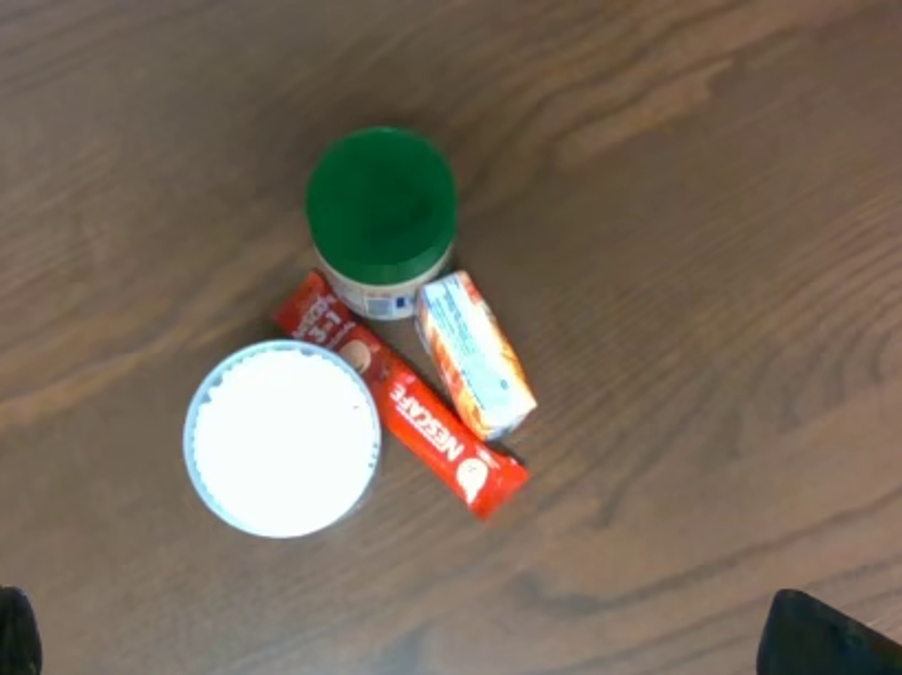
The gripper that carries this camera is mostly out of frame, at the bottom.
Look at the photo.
Along the viewing direction, how far away is the jar located at (380, 204)? Roughly is fine. Spell it out.
=> Twelve inches
